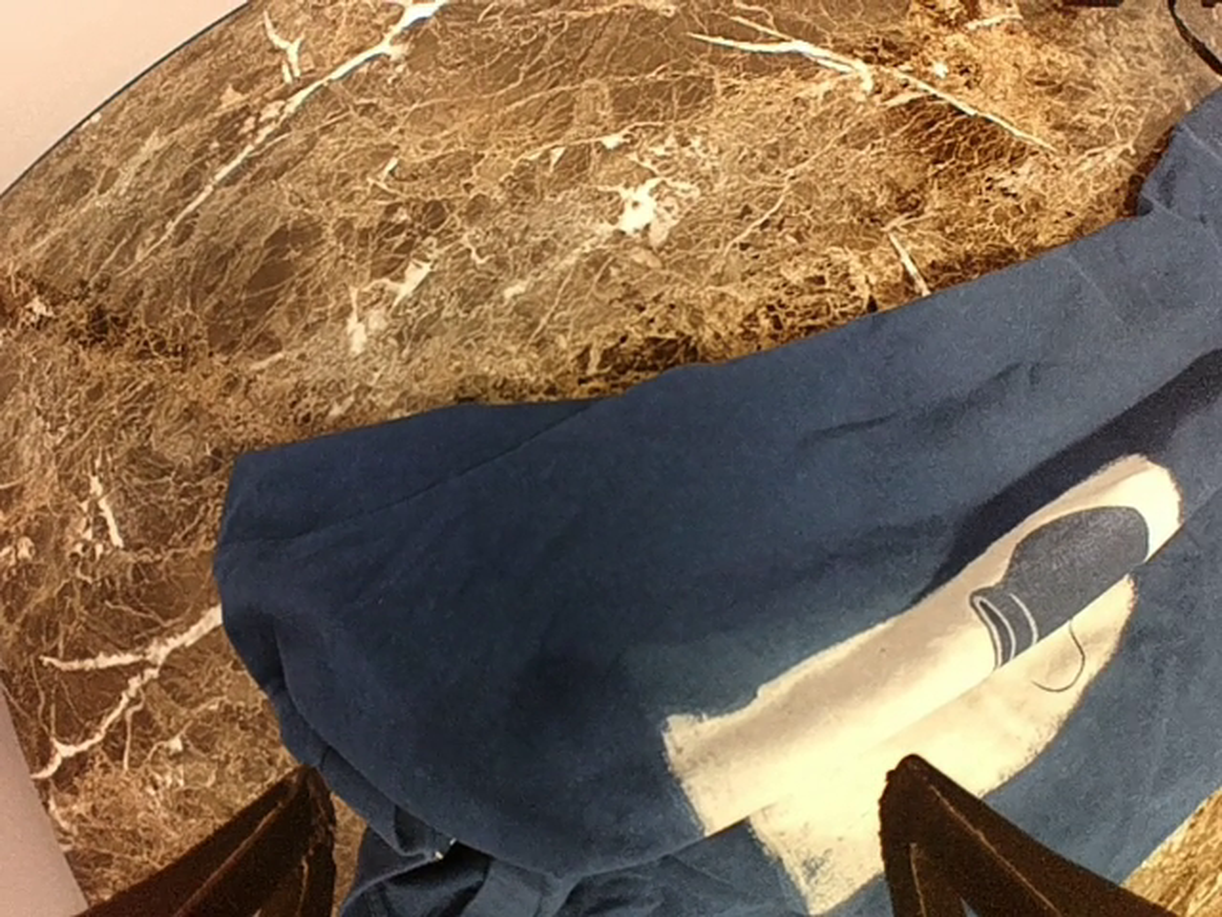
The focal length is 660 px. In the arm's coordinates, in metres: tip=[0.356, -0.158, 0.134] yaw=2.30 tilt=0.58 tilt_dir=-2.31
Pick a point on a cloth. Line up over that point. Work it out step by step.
Cloth: pixel (613, 654)
Going straight down, the gripper lands at: (625, 718)
Gap right in the image ≈ -0.002 m
Gap up in the image ≈ 0.015 m
Image right, in the arm's axes = (cos(yaw), sin(yaw)) = (cos(2.30), sin(2.30)) = (-0.666, 0.746)
Image up, in the arm's axes = (-sin(yaw), cos(yaw)) = (-0.746, -0.666)
Move = gap right × image right + gap up × image up = -0.002 × (-0.666, 0.746) + 0.015 × (-0.746, -0.666) = (-0.010, -0.011) m
New position = tip + move = (0.356, -0.158) + (-0.010, -0.011) = (0.346, -0.169) m
Distance to move = √((-0.010)² + (-0.011)²) = 0.015 m
Lined up before moving (within 0.02 m)? 0.015 < 0.02, so yes
